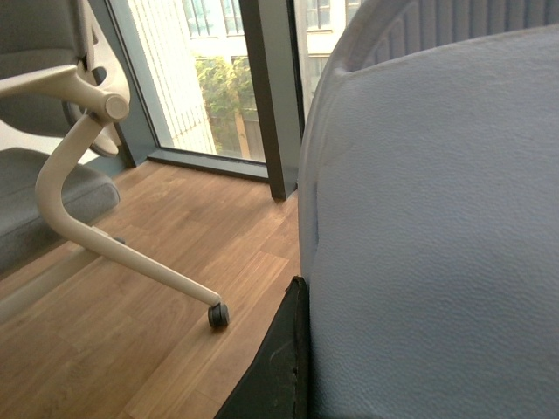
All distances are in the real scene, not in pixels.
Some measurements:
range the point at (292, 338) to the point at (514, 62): 6.6 centimetres
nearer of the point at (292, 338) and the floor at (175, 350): The point at (292, 338)
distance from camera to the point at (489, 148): 6.2 centimetres
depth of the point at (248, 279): 89.3 centimetres
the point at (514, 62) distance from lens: 6.5 centimetres
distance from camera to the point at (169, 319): 82.9 centimetres
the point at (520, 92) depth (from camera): 6.3 centimetres
